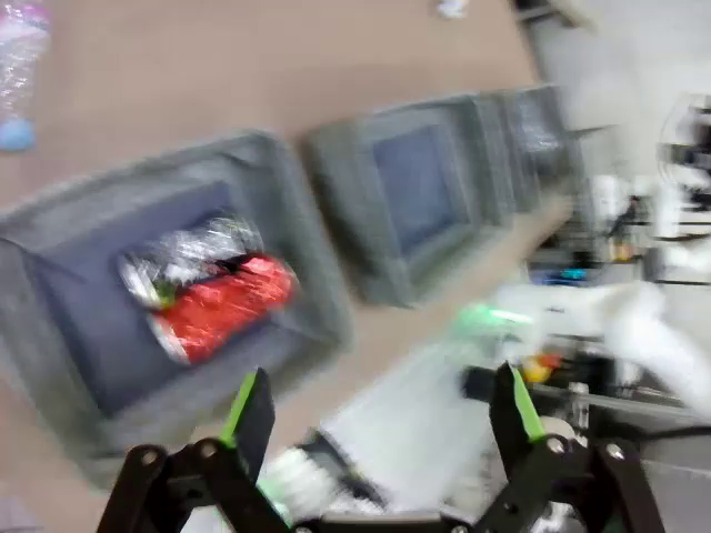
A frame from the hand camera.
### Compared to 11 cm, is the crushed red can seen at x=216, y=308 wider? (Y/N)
N

